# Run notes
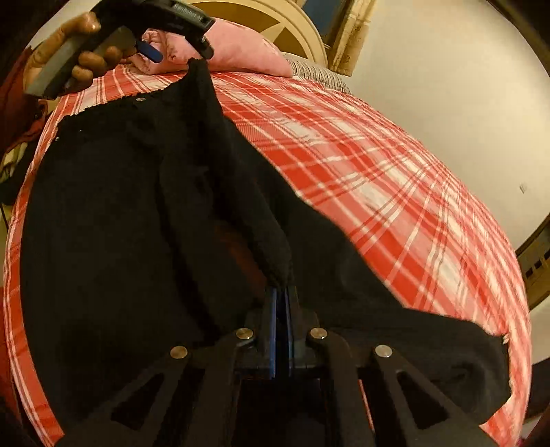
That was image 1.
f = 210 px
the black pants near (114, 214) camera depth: 129 mm.
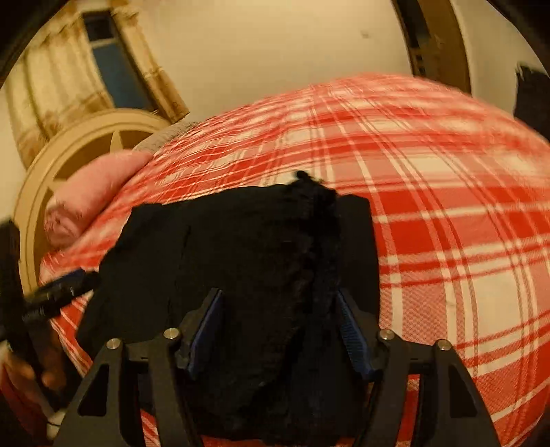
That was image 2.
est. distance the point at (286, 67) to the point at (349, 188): 2022 mm.
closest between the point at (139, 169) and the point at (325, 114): The point at (325, 114).
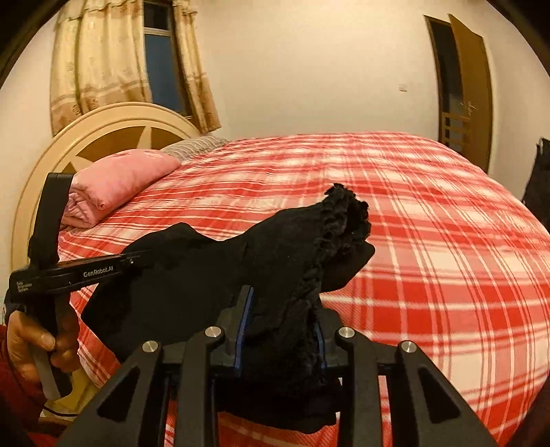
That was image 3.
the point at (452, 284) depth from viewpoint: 201 mm.
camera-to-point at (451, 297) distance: 186 mm.
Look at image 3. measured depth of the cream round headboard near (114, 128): 893 mm.
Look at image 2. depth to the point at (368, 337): 71 mm.
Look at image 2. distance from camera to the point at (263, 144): 407 mm.
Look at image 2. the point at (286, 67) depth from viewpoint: 1513 mm.
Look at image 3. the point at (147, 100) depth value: 1132 mm.
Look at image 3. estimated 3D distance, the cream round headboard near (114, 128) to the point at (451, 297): 1613 mm.
